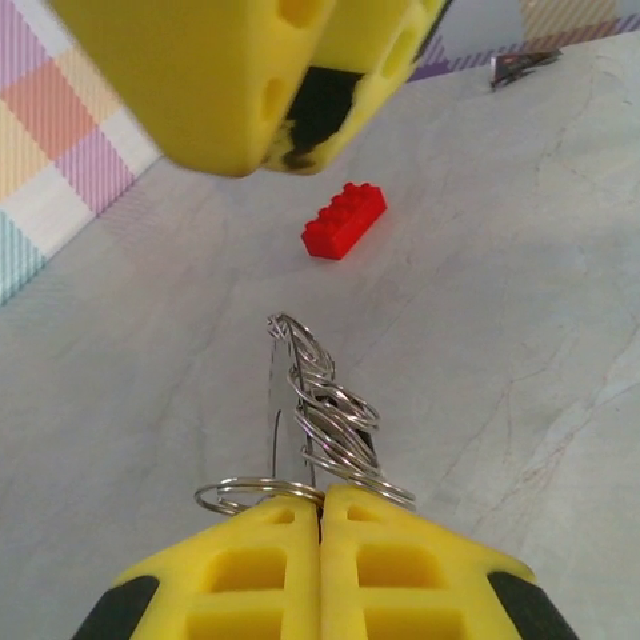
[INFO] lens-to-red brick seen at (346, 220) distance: 370mm
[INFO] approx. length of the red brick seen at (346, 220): 70mm
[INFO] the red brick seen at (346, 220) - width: 35mm
